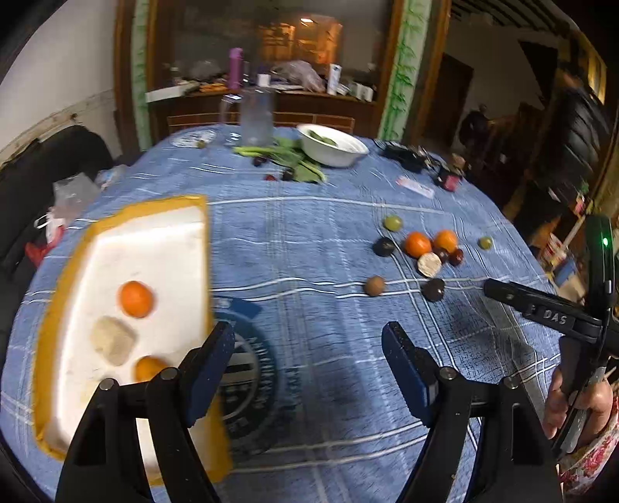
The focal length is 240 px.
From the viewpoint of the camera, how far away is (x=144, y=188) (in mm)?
323

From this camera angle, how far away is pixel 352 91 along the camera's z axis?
3.153ft

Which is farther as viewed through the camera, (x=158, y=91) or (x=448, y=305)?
(x=158, y=91)

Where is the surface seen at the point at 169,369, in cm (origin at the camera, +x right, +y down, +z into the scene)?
(-5.0, 3.9, 6.8)

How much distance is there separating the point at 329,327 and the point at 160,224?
0.243 metres

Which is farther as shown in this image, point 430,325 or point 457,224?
point 457,224

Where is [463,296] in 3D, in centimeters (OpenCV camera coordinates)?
(19.8, 4.6, 25.4)

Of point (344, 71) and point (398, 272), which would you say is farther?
point (344, 71)

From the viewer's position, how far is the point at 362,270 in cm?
26.8

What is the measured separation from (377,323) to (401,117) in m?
1.370

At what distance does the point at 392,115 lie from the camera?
44.64 inches

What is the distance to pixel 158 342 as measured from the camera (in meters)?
0.173

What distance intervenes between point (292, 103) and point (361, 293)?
3.432 ft

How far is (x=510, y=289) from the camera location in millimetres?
161

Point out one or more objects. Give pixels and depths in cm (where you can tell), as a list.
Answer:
- dark chair [35,185]
- pale beige fruit [113,340]: 13.6 cm
- clear jug [256,116]

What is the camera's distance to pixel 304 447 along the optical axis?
131mm

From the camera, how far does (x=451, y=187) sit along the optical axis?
0.477 meters

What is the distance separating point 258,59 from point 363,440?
56.19 inches
